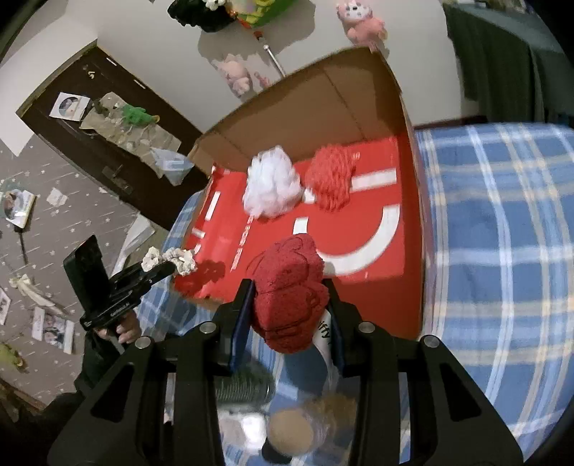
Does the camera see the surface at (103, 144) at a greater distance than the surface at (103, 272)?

yep

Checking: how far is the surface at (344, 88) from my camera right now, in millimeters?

221

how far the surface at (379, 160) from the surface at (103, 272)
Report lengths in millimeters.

427

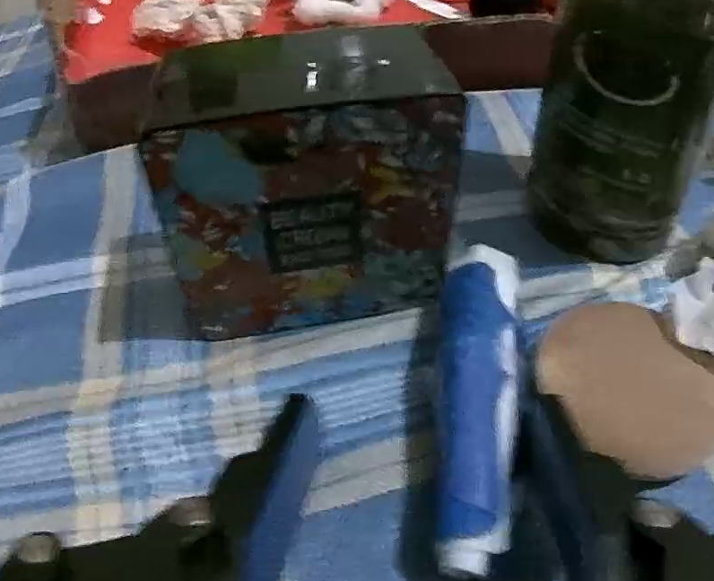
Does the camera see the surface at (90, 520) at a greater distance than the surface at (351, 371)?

nope

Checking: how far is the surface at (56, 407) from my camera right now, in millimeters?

127

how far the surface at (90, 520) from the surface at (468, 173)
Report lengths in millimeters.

162

